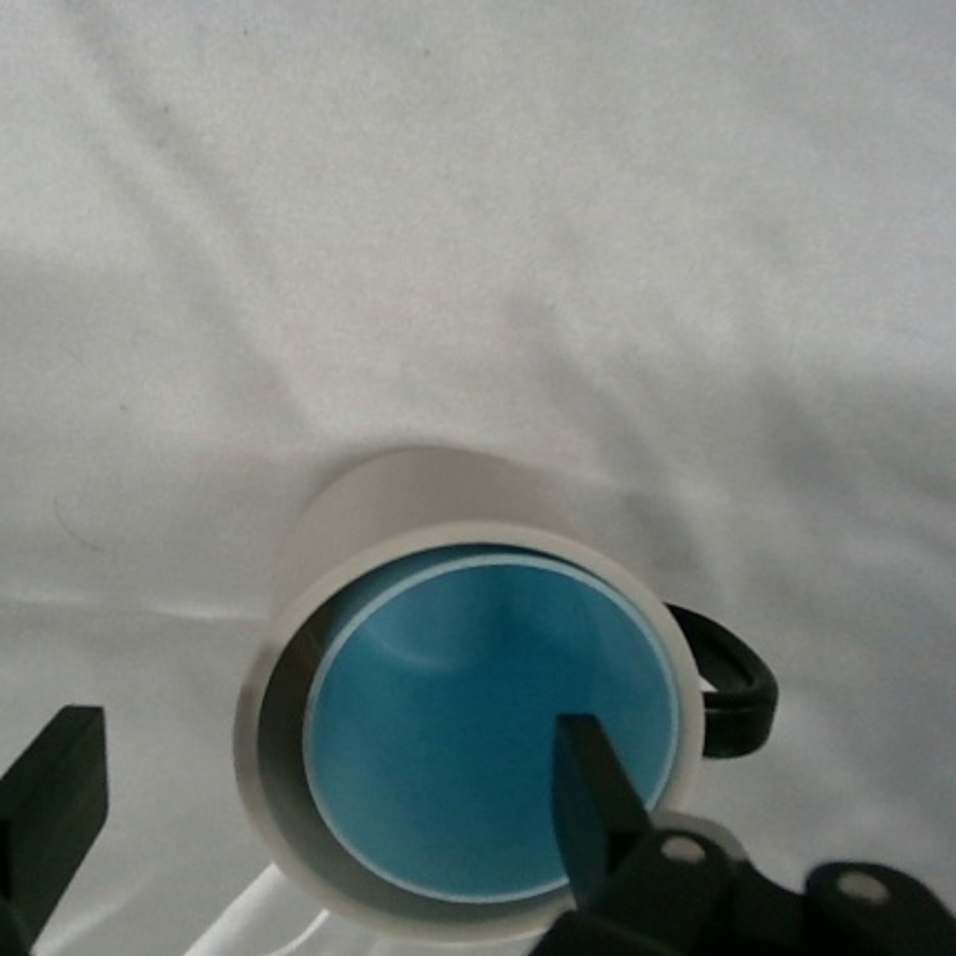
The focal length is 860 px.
Input: how far the white mug at column 414, row 499 from gripper fingers
[inches] Digits only.
Output: 2.4
Input: What's the along-axis gap between the gripper tips and the cloth at column 114, row 227 (inches)? Digits only.
Output: 2.9
Input: how far do the fingers have to go forward to get to the blue cup at column 488, row 725
[inches] Digits only.
Output: 2.0
Input: Is the blue cup at column 488, row 725 leftward or rightward of the gripper?
Output: right
Input: to point at the cloth at column 114, row 227 how must the gripper move in left right and up down
[inches] Digits only. Use signs: + is left and down.
Output: (2.4, -4.4)
